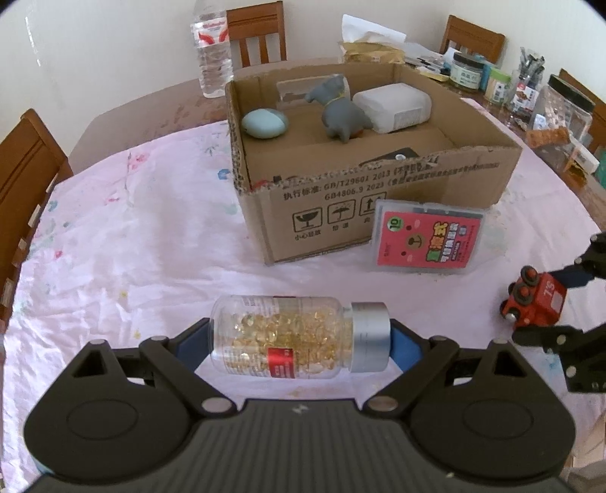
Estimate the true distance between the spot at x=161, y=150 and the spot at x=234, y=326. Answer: 308 mm.
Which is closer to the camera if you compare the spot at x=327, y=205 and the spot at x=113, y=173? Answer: The spot at x=327, y=205.
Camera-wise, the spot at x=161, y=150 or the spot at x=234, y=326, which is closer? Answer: The spot at x=234, y=326.
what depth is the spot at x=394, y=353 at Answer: 123 mm.
